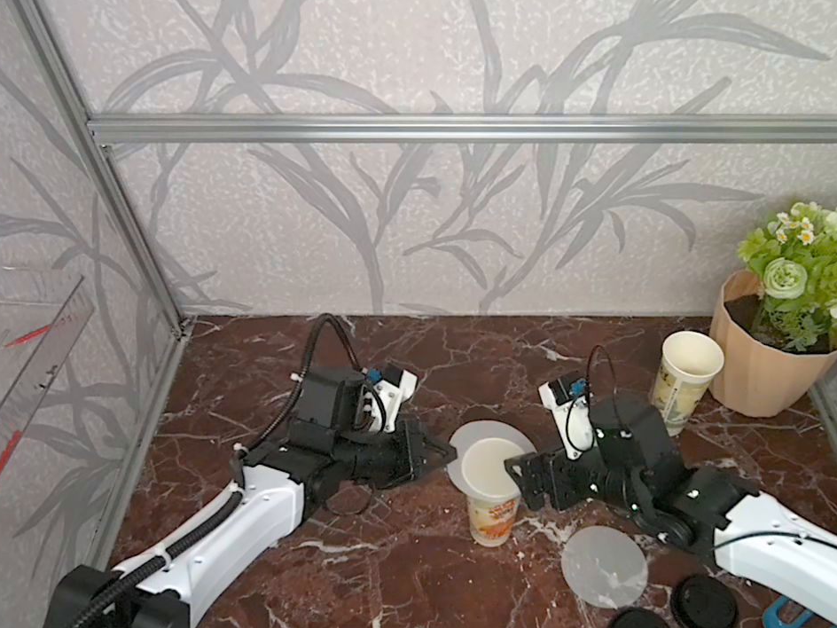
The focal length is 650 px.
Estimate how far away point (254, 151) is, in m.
1.01
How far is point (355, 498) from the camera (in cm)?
99.6
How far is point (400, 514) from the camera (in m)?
0.97
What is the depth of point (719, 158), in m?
1.03
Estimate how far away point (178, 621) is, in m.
0.44
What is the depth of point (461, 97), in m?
0.95
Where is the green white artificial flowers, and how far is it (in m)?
(817, 278), 0.879 m
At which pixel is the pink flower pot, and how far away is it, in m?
(751, 374), 0.993 m
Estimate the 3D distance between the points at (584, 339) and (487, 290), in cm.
20.4
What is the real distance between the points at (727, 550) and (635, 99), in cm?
68.2
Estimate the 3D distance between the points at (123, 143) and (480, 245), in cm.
58.4
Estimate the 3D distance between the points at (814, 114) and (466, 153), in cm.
51.9
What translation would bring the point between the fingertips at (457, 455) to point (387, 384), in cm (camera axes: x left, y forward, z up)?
8.5, -3.7, 9.0
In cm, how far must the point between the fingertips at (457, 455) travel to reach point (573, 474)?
16.8
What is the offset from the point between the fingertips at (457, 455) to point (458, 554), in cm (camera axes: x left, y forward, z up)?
-0.1, 11.1, -15.6
